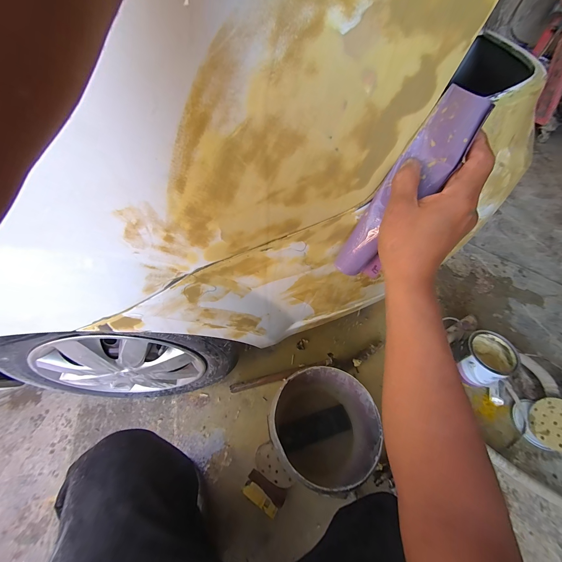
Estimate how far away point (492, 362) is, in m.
0.773
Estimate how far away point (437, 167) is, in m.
0.283
